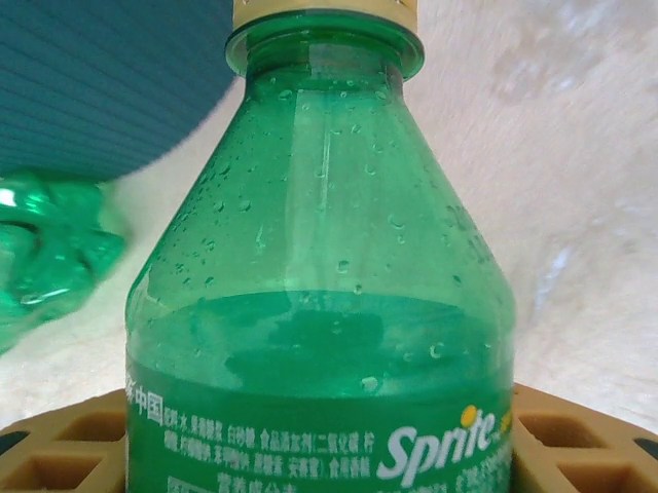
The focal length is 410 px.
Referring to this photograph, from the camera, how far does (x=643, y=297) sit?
135 mm

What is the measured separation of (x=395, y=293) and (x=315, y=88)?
35 mm

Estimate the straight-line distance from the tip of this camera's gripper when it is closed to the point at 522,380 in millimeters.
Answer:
86

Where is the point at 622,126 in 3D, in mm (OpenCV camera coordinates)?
(103, -41, 140)

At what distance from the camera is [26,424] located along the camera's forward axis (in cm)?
6.7

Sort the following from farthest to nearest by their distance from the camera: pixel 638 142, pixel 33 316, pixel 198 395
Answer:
1. pixel 33 316
2. pixel 638 142
3. pixel 198 395

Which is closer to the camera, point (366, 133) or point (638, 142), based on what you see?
point (366, 133)

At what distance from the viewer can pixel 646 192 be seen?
137 millimetres

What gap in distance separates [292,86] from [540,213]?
11.5cm

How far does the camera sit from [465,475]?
51 millimetres

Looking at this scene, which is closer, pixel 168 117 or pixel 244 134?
pixel 244 134

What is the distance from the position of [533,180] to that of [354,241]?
11.8 centimetres

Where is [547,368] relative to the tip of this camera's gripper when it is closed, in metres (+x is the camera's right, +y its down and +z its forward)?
(0.077, 0.010, 0.047)

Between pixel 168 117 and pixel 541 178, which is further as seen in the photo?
pixel 168 117

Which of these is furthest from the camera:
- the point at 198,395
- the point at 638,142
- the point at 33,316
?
the point at 33,316

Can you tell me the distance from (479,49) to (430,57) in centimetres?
1.8

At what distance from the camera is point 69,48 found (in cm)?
11.6

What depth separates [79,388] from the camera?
7.51 inches

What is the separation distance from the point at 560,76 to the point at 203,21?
5.17 inches

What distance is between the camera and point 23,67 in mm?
112

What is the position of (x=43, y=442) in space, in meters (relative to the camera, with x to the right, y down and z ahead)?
(-0.043, 0.030, 0.061)

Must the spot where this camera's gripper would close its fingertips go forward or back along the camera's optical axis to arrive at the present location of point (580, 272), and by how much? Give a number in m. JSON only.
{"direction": "forward", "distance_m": 0.046}

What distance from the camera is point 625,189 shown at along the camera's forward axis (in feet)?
0.454

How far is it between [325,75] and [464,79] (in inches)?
4.30

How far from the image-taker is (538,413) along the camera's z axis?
0.231 ft

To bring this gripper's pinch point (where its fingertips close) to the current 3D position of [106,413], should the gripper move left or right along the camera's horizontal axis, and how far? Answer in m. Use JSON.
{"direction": "left", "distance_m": 0.040}

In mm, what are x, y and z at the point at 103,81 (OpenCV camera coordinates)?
(-74, -54, 132)
